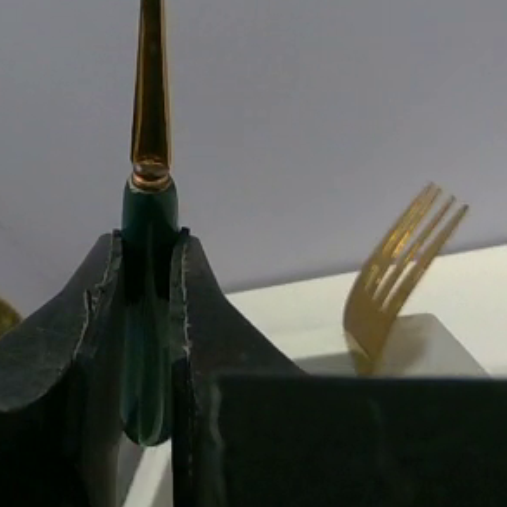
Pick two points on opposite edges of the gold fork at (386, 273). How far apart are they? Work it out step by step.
Real size ≈ 1.5 cm
Edge pixels: (365, 261), (413, 289)
Size in pixels = sqrt((413 - 365)^2 + (289 - 261)^2) = 56 px
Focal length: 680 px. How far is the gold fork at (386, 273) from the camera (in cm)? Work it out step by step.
Depth = focal length * real size / size in pixels = 680 * 1.5 / 56 = 18.2 cm
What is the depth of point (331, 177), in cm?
38.0
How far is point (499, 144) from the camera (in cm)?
32.0
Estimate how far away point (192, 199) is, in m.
0.445
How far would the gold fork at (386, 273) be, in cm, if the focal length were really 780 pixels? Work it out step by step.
Depth = focal length * real size / size in pixels = 780 * 1.5 / 56 = 20.9 cm
